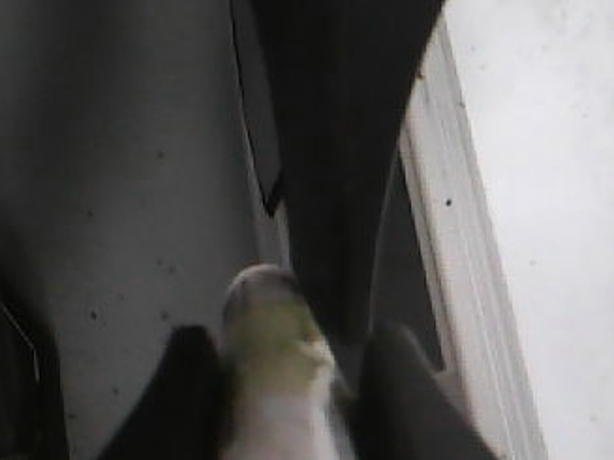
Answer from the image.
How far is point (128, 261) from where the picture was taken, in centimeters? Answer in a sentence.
Its depth is about 112.1 centimetres.

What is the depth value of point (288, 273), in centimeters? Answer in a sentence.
Its depth is about 15.4 centimetres.

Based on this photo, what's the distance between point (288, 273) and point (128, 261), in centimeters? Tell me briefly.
Close to 99.2 centimetres.

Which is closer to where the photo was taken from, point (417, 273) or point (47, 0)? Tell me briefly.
point (417, 273)

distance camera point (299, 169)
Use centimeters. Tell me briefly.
Roughly 14.7 centimetres.

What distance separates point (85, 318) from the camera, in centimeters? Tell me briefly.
Approximately 111.4 centimetres.

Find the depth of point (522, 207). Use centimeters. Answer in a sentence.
That's 27.8 centimetres.

